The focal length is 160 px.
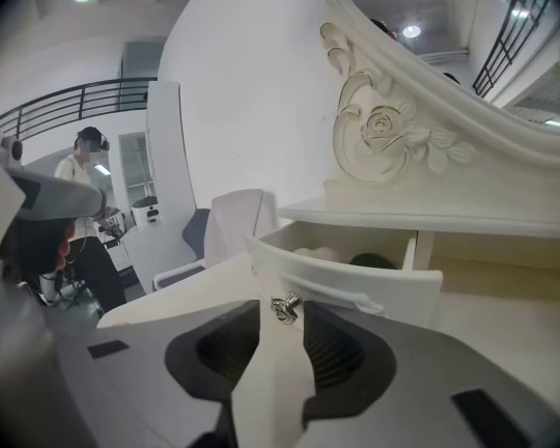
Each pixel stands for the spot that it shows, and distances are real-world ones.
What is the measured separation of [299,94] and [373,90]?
0.194m

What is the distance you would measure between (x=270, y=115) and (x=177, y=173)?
0.994m

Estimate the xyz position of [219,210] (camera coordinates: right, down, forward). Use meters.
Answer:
(-0.277, -0.064, 0.688)

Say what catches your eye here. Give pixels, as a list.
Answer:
- small metal knob [285, 309]

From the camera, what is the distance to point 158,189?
3.166 feet

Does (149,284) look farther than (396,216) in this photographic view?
Yes

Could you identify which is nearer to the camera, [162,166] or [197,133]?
[197,133]

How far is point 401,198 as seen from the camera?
18.5 cm

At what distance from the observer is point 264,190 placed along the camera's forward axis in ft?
1.576

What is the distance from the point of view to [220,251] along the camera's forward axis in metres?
0.682

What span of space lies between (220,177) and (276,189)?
0.382m

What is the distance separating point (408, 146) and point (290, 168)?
0.269 meters

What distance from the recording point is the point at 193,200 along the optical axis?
1.121 metres

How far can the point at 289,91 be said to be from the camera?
312 mm

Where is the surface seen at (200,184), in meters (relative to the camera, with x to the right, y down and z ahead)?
(-0.505, -0.253, 0.923)

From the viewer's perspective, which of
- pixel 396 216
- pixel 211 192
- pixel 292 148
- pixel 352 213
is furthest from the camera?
pixel 211 192

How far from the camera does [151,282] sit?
3.083 feet

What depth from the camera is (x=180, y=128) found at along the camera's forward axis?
0.992 m
